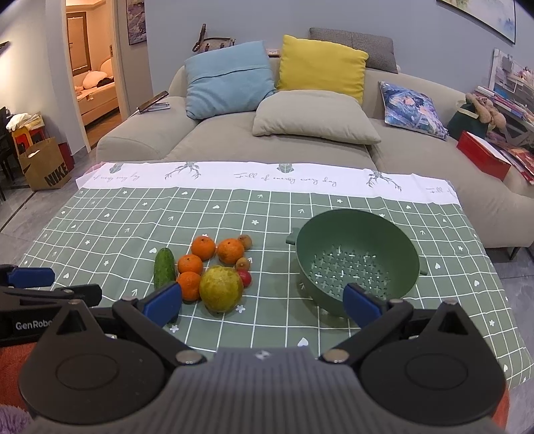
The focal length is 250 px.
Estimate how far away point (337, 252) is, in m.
0.454
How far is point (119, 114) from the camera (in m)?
3.040
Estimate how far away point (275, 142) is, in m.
0.814
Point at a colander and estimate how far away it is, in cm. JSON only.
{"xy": [357, 264], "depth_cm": 43.4}
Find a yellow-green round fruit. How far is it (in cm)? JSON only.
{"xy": [221, 289], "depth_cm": 33.3}
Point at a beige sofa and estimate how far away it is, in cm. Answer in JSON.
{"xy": [234, 134], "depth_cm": 88.5}
